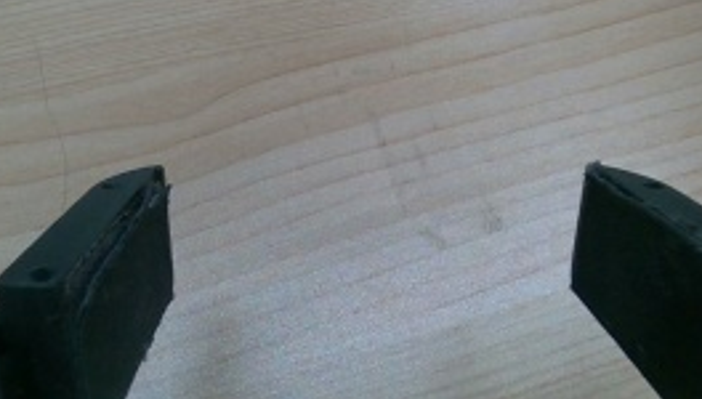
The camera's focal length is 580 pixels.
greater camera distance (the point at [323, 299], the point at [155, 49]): the point at [155, 49]
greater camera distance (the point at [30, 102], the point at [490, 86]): the point at [490, 86]
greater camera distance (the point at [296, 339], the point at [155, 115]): the point at [155, 115]
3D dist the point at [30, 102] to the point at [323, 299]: 4.5 in
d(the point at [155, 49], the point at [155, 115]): 1.2 in
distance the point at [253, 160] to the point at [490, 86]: 3.6 in
